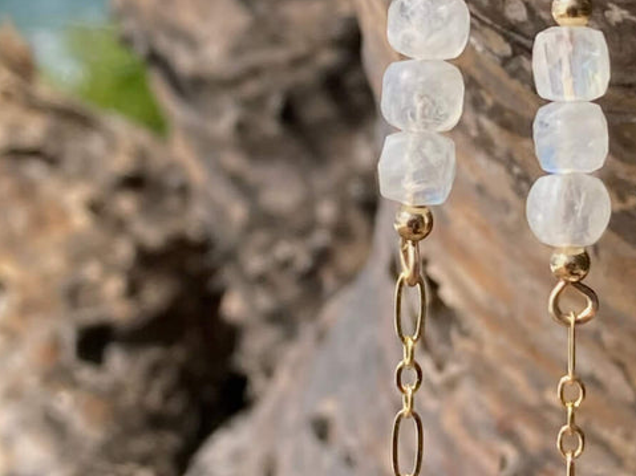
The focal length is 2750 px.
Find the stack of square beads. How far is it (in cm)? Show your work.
Position in the image: (570, 138)
Opposite edges: (567, 247), (571, 27)
Span in pixels = √((571 - 567)² + (247 - 27)²) = 220 px
True span ≈ 1.6 cm
Depth = focal length · true span / span in pixels = 2750 · 1.6 / 220 = 20.0 cm
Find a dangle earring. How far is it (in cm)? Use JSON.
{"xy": [567, 222], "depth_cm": 20.2}
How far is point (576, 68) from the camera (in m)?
0.193
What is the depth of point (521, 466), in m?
0.237
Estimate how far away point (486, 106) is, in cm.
21.6
